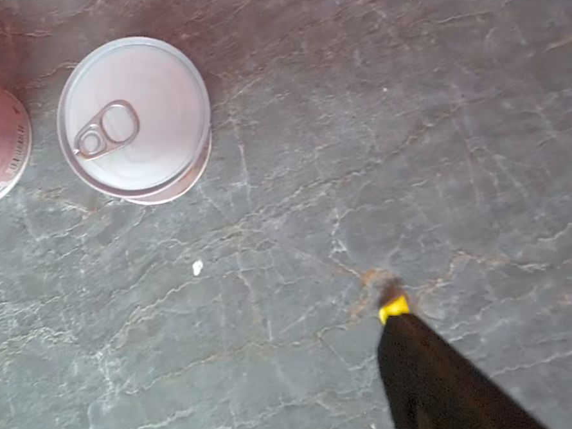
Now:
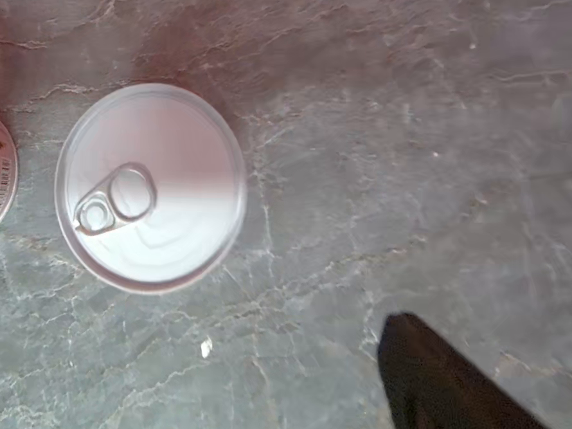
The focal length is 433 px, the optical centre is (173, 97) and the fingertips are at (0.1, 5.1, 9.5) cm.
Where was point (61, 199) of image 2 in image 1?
[64, 135]
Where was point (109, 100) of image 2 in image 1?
[97, 54]
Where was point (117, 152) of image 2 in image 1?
[106, 93]
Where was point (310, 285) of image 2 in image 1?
[284, 208]
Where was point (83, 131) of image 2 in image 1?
[78, 80]
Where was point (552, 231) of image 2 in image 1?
[492, 145]
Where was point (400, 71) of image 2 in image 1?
[349, 23]
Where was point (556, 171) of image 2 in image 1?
[492, 93]
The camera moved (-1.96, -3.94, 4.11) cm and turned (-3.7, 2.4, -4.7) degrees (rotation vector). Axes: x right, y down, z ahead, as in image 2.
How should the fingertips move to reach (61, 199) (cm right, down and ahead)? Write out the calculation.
Same point in image 1: (64, 135)
Lens distortion: small
Without the rotation = (64, 135) rotated by (3.7, -2.4, 4.7) degrees = (43, 97)
Disparity in y = 97 − 199 = -102 px
Pixels from centre = 97 − 97 = 0 px
Depth = (focal length × move down − pixels from centre × move ahead) ÷ disparity = (433 × (-3.94) − 0 × 4.11) ÷ (-102) = (-1706.02 − 0) ÷ (-102) = -1706.02 ÷ (-102) = 16.7 cm
Right of the camera ≈ -4.4 cm
Down from the camera ≈ 3.7 cm
Offset = (right, down, depth) − fingertips = (-4.4, 3.7, 16.7) − (0.1, 5.1, 9.5) = (-4.5, -1.4, 7.2) cm
Between the fingers? no
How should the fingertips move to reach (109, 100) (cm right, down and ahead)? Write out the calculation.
Same point in image 1: (97, 54)
Lens distortion: small
Without the rotation = (97, 54) rotated by (3.7, -2.4, 4.7) degrees = (82, 18)
Disparity in y = 18 − 100 = -82 px
Pixels from centre = 18 − 97 = -79 px
Depth = (focal length × move down − pixels from centre × move ahead) ÷ disparity = (433 × (-3.94) − (-79) × 4.11) ÷ (-82) = (-1706.02 − (-324.69)) ÷ (-82) = -1381.33 ÷ (-82) = 16.8 cm
Right of the camera = (x − centre x) × depth ÷ focal length = (109 − 173) × 16.8 ÷ 433 = -2.5 cm
Down from the camera = (y − centre y) × depth ÷ focal length = (100 − 97) × 16.8 ÷ 433 = 0.1 cm
Offset = (right, down, depth) − fingertips = (-2.5, 0.1, 16.8) − (0.1, 5.1, 9.5) = (-2.6, -5.0, 7.3) cm
Between the fingers? no
